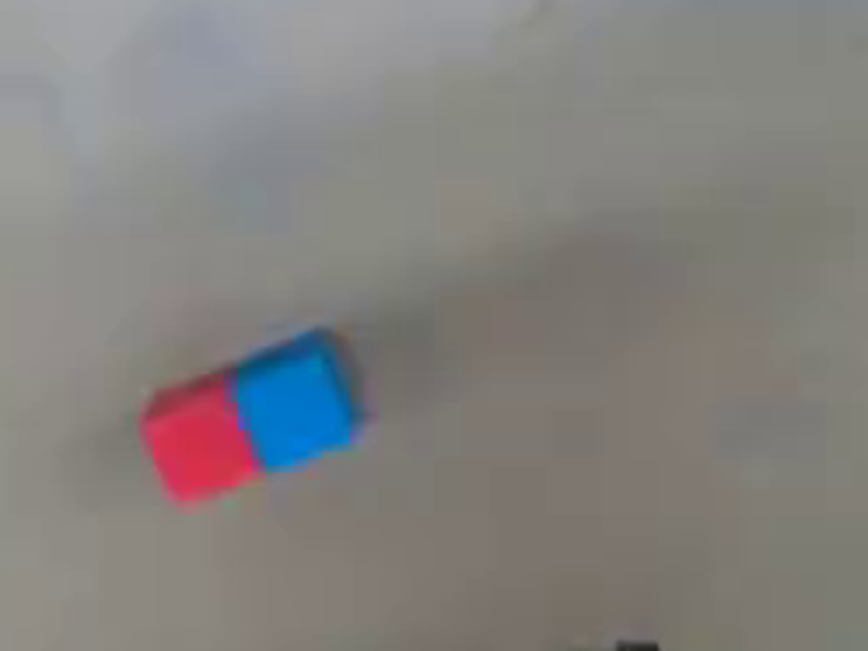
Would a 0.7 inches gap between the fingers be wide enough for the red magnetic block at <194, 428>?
no
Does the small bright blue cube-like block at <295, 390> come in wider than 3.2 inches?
no
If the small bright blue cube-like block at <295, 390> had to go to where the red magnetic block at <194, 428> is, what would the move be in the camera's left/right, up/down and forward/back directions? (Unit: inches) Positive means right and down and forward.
(-1.4, 0.5, 0.0)
